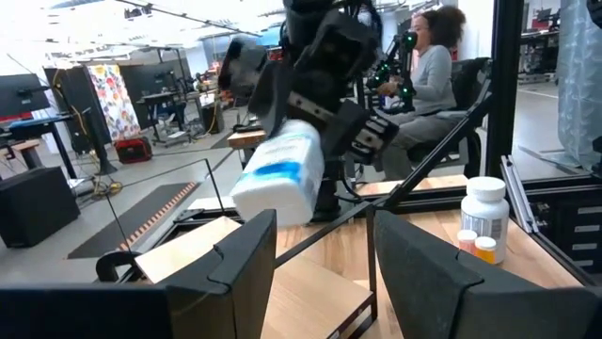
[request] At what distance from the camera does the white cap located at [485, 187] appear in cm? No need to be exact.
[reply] 45 cm, roughly.
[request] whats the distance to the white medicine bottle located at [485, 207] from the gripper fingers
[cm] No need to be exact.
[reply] The fingertips are 44 cm from the white medicine bottle located at [485, 207].
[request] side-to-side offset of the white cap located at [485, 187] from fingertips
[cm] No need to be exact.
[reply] Best guess: 26 cm right.
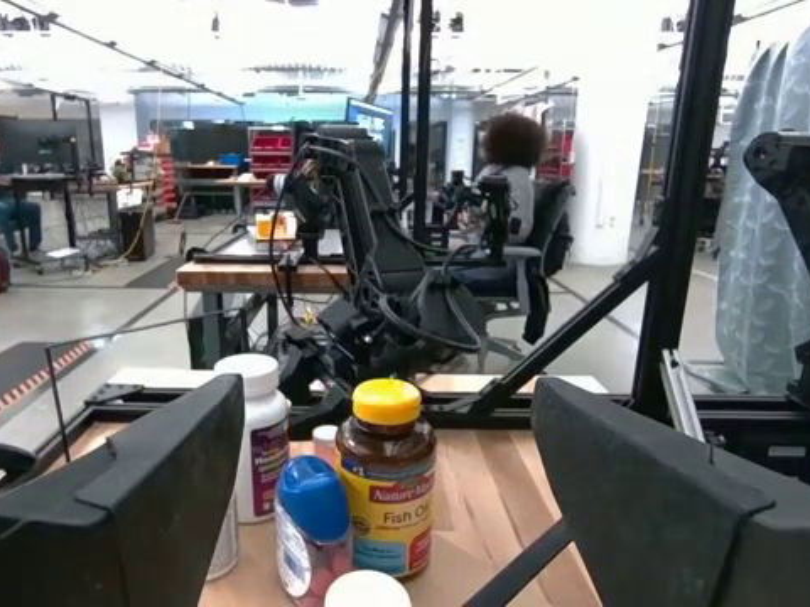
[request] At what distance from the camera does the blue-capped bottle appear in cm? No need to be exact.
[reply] 36 cm, roughly.
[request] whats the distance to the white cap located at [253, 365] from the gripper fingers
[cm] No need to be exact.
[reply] The fingertips are 35 cm from the white cap located at [253, 365].
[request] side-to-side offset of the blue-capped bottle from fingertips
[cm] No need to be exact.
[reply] Best guess: 3 cm left.
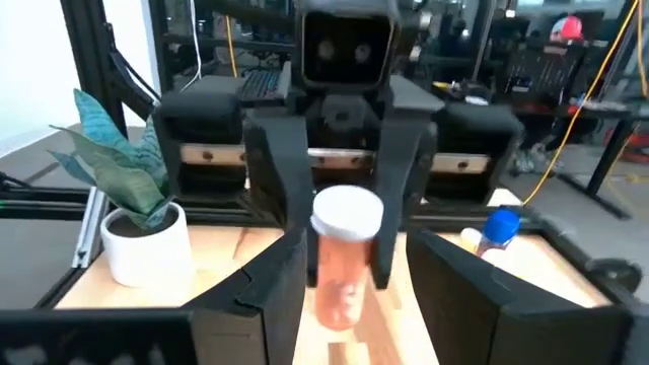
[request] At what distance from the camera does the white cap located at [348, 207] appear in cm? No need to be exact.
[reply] 13 cm, roughly.
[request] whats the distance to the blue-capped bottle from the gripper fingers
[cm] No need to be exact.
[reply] The fingertips are 42 cm from the blue-capped bottle.
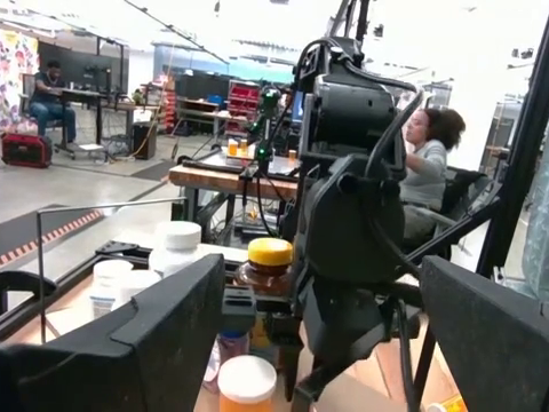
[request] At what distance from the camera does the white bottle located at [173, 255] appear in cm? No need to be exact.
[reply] 42 cm, roughly.
